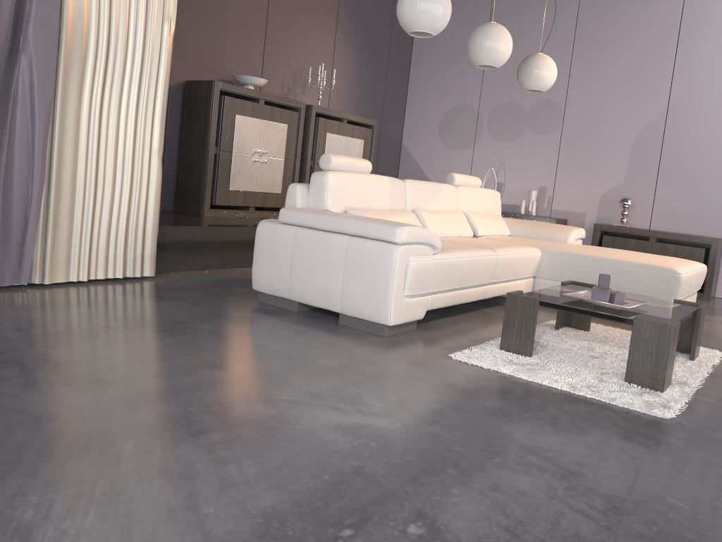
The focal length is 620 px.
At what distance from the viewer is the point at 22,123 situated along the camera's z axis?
9.59 ft

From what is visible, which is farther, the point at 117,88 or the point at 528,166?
the point at 528,166

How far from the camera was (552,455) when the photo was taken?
178cm

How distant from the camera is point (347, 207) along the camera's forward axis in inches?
140

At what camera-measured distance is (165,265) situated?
401 cm

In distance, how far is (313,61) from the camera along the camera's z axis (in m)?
6.32

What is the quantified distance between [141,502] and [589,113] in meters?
6.17

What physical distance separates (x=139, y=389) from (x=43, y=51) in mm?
1844

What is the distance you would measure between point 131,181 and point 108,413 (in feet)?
6.86

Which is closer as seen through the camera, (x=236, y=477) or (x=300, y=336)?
(x=236, y=477)

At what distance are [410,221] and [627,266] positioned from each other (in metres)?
1.42

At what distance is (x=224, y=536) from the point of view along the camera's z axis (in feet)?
3.99

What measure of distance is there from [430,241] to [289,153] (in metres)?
2.88

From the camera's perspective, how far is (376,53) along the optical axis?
7147mm

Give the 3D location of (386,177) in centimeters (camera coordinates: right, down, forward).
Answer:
(16, -39, 392)

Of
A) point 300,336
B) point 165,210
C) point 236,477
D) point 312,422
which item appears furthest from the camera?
point 165,210

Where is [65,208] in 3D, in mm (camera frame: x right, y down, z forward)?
(-1546, -165, 3264)

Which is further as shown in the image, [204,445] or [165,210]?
[165,210]

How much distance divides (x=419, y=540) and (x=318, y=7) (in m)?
5.83

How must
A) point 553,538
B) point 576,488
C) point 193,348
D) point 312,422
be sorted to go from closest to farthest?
point 553,538 < point 576,488 < point 312,422 < point 193,348

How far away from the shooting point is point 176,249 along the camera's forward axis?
13.3 ft

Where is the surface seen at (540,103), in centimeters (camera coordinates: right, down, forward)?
(195, -148, 677)

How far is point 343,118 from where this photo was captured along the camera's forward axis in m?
6.23
